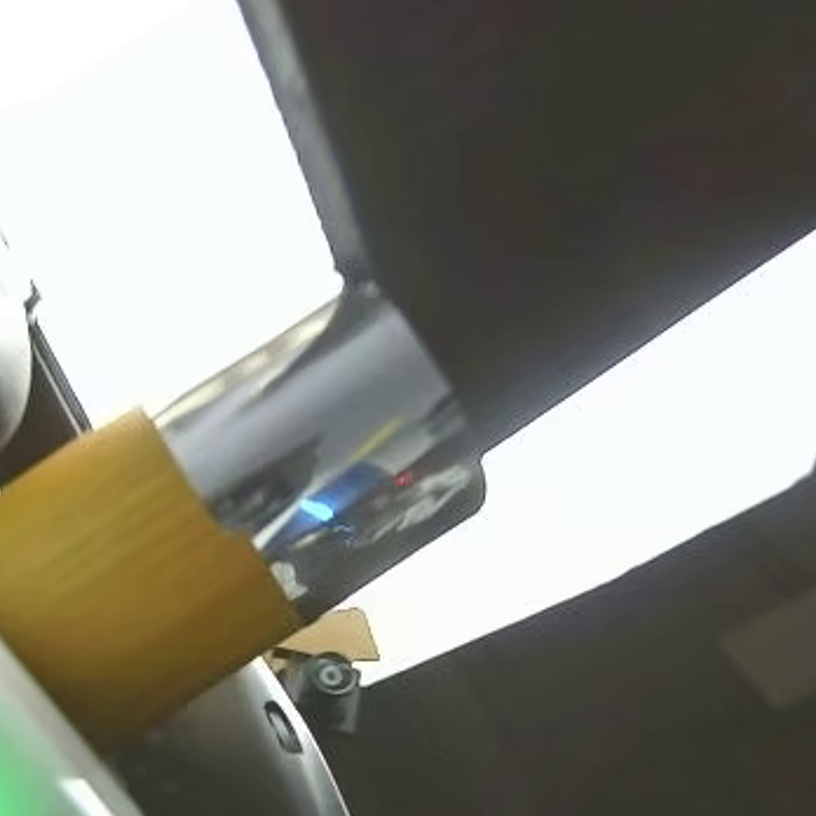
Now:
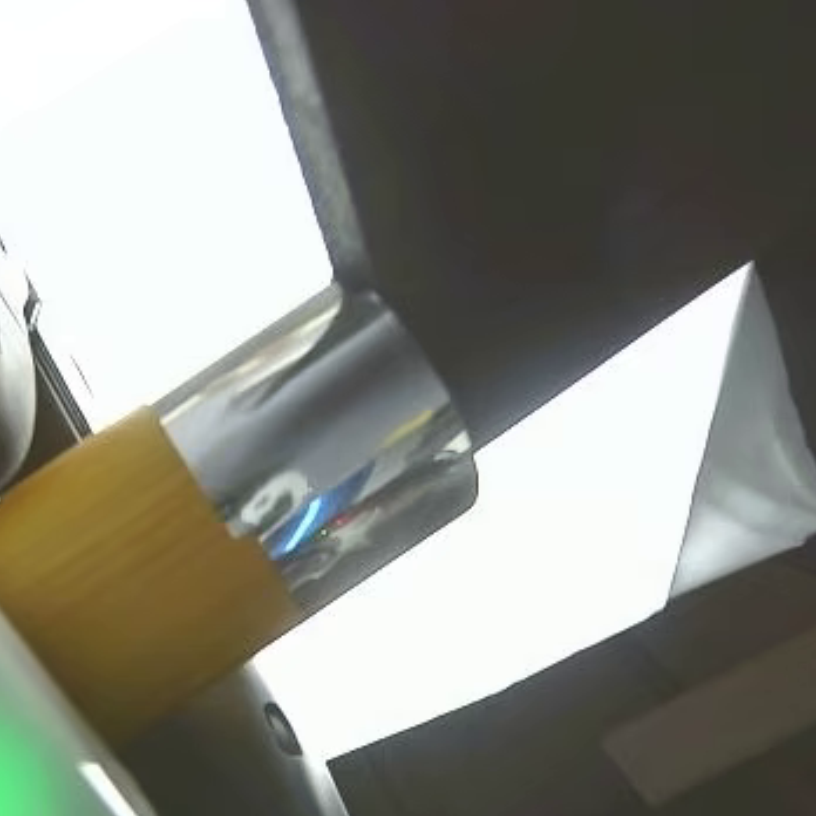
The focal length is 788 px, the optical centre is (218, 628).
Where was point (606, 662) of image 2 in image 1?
[722, 555]
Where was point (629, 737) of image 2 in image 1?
[750, 635]
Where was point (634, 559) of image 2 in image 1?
[771, 415]
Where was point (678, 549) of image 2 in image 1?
out of view
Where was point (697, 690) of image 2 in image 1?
out of view
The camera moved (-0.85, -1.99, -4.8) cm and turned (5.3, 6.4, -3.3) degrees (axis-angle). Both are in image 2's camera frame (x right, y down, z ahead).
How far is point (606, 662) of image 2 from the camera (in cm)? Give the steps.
In image 1: (722, 555)
Lens distortion: too large to triangulate
Depth by eye ≈ 171.0 cm
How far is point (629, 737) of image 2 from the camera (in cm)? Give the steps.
In image 1: (750, 635)
Lens distortion: too large to triangulate
Depth by eye ≈ 168.7 cm
